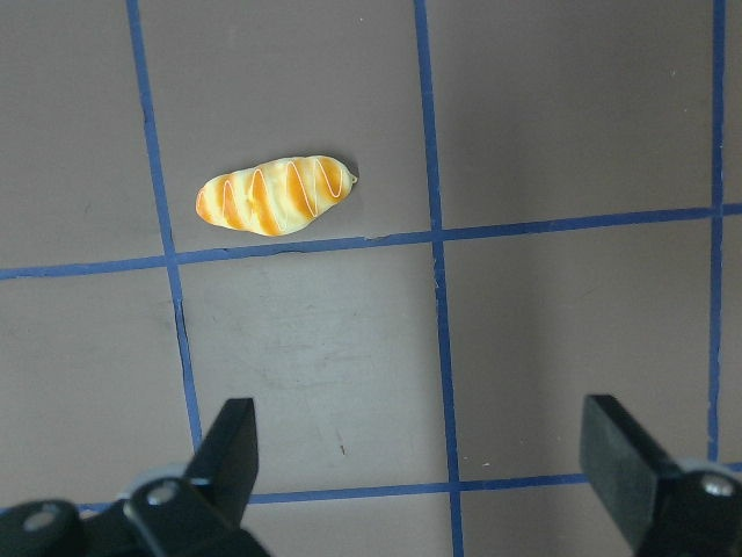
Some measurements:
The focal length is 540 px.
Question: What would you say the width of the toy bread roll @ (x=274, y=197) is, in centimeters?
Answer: Roughly 6.0 cm

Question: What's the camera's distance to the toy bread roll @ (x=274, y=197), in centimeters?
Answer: Roughly 44.1 cm

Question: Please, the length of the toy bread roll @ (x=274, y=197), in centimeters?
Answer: Roughly 13.6 cm

